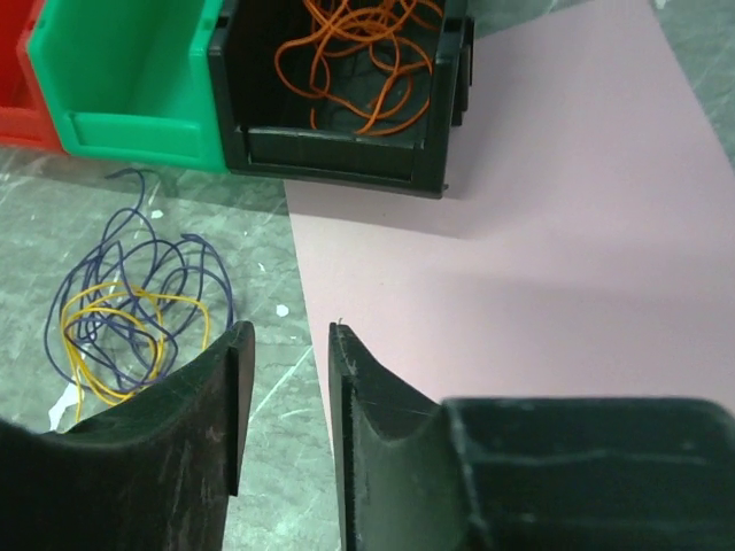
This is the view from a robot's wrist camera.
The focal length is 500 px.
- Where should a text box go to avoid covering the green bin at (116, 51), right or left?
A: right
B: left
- A
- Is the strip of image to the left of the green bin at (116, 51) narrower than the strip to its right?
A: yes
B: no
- A
